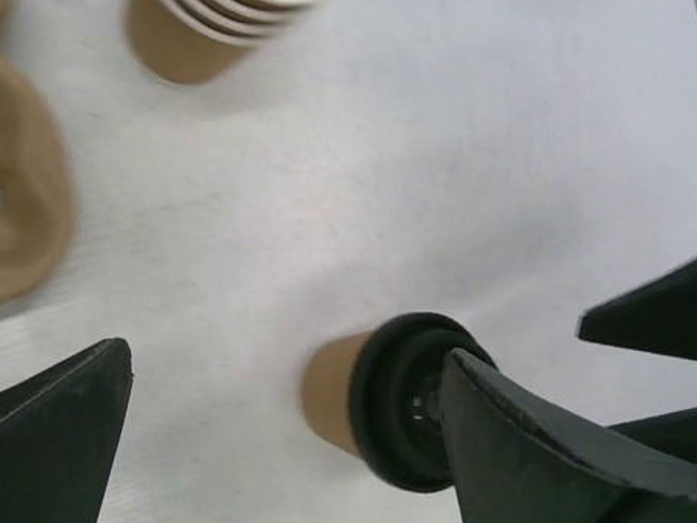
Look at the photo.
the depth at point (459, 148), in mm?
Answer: approx. 461 millimetres
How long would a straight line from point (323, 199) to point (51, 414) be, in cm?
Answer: approx. 30.3 centimetres
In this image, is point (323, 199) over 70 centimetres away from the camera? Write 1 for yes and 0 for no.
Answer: 0
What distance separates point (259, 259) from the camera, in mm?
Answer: approx. 365 millimetres
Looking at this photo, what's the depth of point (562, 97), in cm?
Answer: approx. 52.9 centimetres
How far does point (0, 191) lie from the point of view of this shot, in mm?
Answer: approx. 267 millimetres
